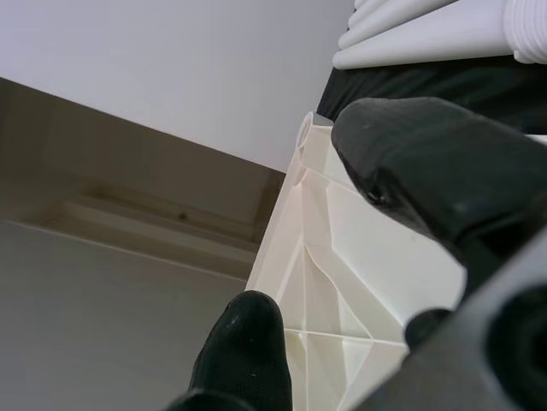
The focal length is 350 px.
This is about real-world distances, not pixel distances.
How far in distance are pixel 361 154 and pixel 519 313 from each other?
0.037 meters

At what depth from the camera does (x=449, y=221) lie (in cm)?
5.2

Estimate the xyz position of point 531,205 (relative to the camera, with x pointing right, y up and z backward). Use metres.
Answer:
(0.032, 0.000, -0.044)

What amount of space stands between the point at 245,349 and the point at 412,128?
2.57 inches

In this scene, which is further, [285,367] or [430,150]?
[285,367]

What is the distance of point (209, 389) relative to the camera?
75 mm

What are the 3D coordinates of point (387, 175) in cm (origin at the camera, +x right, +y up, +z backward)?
(2.0, 0.5, -6.2)

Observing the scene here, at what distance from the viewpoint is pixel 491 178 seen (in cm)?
4.7

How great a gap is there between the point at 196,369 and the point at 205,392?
2.1 cm

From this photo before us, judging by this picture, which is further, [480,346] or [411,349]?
[411,349]

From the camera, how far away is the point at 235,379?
0.257 feet

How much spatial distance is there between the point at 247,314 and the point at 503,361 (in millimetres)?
70

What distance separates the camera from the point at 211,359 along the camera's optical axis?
0.287ft

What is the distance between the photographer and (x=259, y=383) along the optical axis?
0.079 metres

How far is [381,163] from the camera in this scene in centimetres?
6.2

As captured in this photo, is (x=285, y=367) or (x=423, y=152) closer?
(x=423, y=152)

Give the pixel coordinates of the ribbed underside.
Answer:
[342,258]

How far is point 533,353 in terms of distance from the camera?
43 mm
